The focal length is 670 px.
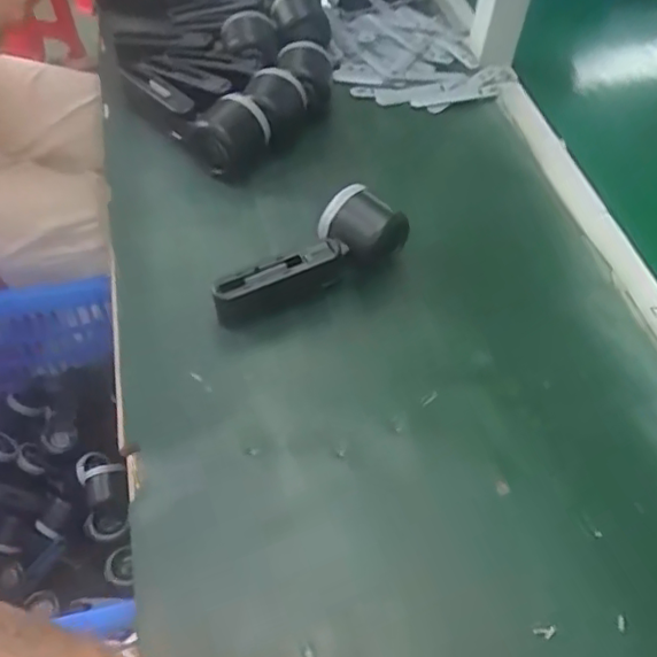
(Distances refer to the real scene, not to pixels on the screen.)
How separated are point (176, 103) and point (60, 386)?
0.595 m

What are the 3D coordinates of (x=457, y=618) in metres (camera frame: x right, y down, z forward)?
(0.076, 0.172, 0.394)

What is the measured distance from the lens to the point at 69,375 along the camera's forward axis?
1.055 metres

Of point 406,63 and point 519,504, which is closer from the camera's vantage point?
point 519,504

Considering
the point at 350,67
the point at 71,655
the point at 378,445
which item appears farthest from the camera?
the point at 350,67

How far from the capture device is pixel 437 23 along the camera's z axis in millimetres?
803

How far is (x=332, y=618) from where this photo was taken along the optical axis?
395mm

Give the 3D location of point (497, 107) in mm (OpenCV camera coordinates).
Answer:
(174, -228, 687)

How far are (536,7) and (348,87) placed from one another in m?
0.513

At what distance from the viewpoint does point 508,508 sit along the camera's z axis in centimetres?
43.7

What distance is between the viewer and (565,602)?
1.327ft

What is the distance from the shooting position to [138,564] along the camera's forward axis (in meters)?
0.410

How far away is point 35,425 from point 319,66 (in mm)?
719

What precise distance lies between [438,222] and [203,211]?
0.215 metres

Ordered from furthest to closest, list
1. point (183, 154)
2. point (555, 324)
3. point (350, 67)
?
point (350, 67), point (183, 154), point (555, 324)

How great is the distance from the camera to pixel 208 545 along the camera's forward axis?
420 millimetres

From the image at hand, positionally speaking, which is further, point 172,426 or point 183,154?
point 183,154

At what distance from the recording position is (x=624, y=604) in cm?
40.6

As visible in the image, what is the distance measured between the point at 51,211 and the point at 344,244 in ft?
1.817

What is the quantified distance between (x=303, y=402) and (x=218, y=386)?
2.48 inches

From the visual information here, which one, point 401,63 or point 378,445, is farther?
point 401,63

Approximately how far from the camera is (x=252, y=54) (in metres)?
0.668

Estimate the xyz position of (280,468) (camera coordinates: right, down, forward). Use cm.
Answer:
(-3.2, 9.4, 44.7)
